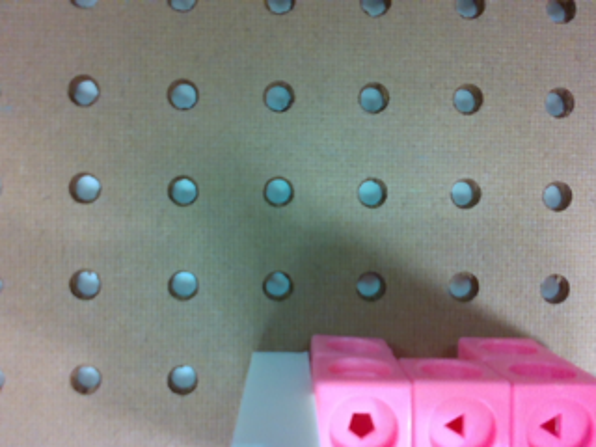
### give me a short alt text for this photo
pink plastic blocks on a pegboard

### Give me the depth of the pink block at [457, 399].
Measured from the camera, the pink block at [457, 399] is 0.120 m away.

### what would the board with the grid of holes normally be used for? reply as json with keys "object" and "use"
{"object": "pegboard", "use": "hanging tools and other items on hooks or pegs"}

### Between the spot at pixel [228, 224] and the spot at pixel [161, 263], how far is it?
The actual distance between the spot at pixel [161, 263] and the spot at pixel [228, 224] is close to 0.021 m.

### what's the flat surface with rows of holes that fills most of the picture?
it looks like a tan pegboard.

